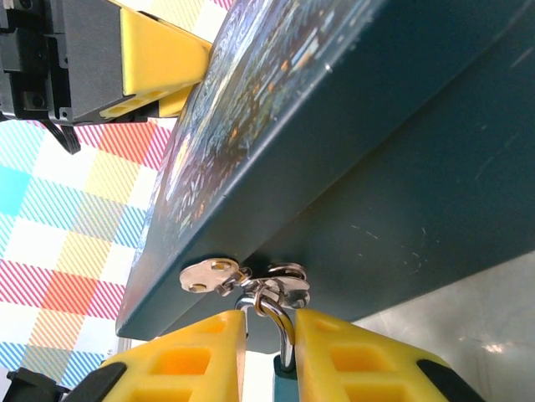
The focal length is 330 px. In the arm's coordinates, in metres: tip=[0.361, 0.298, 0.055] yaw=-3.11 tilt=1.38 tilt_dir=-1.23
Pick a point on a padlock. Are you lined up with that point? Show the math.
Padlock: at (284, 336)
Spot straight below the gripper: (268, 326)
Offset right in the picture: about 0.004 m
Offset up in the picture: about -0.004 m
Picture right, in the arm's axes = (cos(yaw), sin(yaw)) = (cos(-3.11), sin(-3.11)) = (-1.000, -0.032)
Picture up, in the arm's axes = (-sin(yaw), cos(yaw)) = (0.032, -1.000)
Move = offset right * picture right + offset up * picture up = 0.004 * (-1.000, -0.032) + (-0.004) * (0.032, -1.000) = (-0.004, 0.004) m
Goal = tip + move = (0.361, 0.298) + (-0.004, 0.004) = (0.357, 0.302) m
Length of the move = sqrt((-0.004)^2 + 0.004^2) = 0.006 m
Lined up (within 0.02 m)? 0.006 < 0.02, so yes
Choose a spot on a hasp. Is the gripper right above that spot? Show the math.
Hasp: at (280, 280)
Spot straight below the gripper: (268, 326)
Offset right in the picture: about 0.012 m
Offset up in the picture: about 0.008 m
Picture right, in the arm's axes = (cos(yaw), sin(yaw)) = (cos(-3.11), sin(-3.11)) = (-1.000, -0.032)
Picture up, in the arm's axes = (-sin(yaw), cos(yaw)) = (0.032, -1.000)
Move = offset right * picture right + offset up * picture up = 0.012 * (-1.000, -0.032) + 0.008 * (0.032, -1.000) = (-0.012, -0.008) m
Goal = tip + move = (0.361, 0.298) + (-0.012, -0.008) = (0.349, 0.290) m
Length of the move = sqrt((-0.012)^2 + (-0.008)^2) = 0.014 m
Lined up (within 0.02 m)? 0.014 < 0.02, so yes
